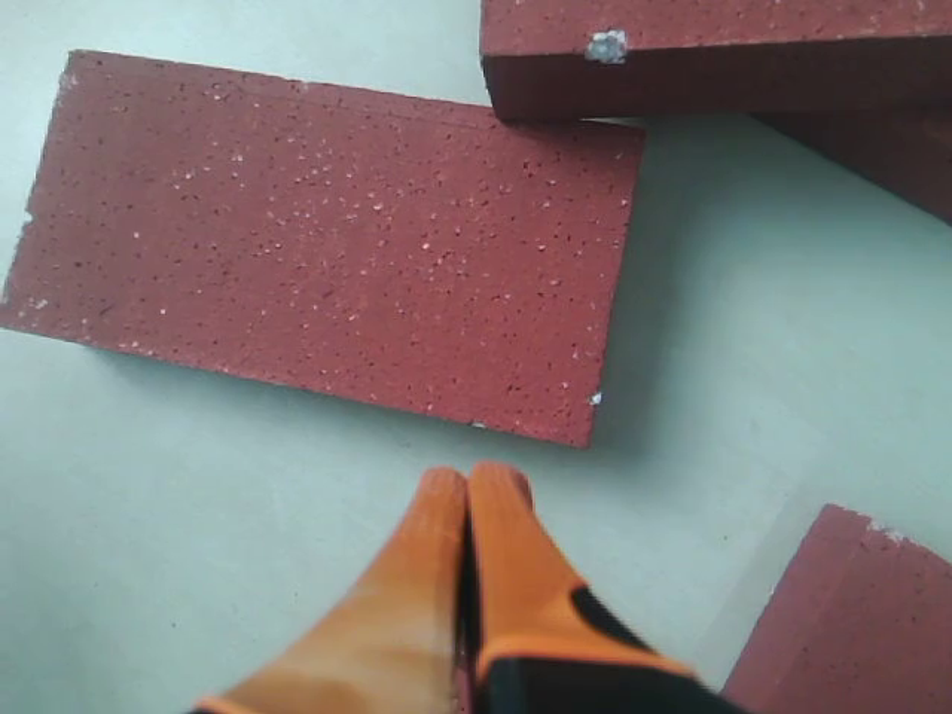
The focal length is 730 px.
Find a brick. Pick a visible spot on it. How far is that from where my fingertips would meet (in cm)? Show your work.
Where the fingertips would meet: at (470, 520), depth ≈ 12.0 cm
Brick: at (354, 244), depth ≈ 27.5 cm
Ahead = object depth - fingertip depth = 27.5 - 12.0 = 15.5 cm
Right of the fingertips ≈ -4.4 cm
Down from the fingertips ≈ -6.2 cm
Distance = √(ahead² + right² + down²) = √(15.5² + (-4.4)² + (-6.2)²) = 17.3 cm
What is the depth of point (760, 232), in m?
0.304
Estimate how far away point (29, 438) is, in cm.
33.8
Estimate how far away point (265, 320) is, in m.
0.276
